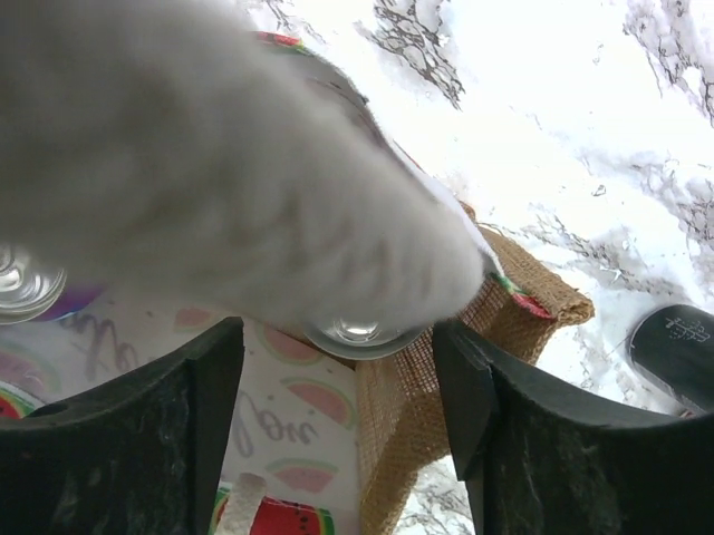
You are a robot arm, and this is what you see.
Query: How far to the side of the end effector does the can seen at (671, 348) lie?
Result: right by 19.6 cm
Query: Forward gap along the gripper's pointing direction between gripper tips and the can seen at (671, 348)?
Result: 4.7 cm
